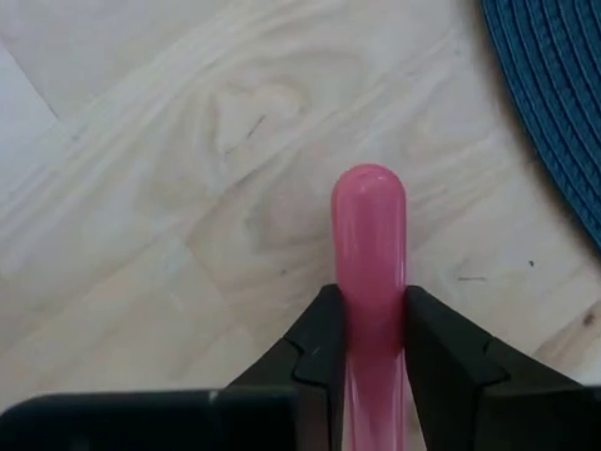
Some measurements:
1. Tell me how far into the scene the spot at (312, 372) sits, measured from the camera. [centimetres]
6.3
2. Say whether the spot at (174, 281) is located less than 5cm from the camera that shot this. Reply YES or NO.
NO
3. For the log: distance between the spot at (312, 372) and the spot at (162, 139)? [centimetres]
9.1
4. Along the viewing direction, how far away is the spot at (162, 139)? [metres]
0.126
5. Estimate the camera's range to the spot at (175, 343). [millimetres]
123
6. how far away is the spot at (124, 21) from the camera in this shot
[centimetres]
12.9
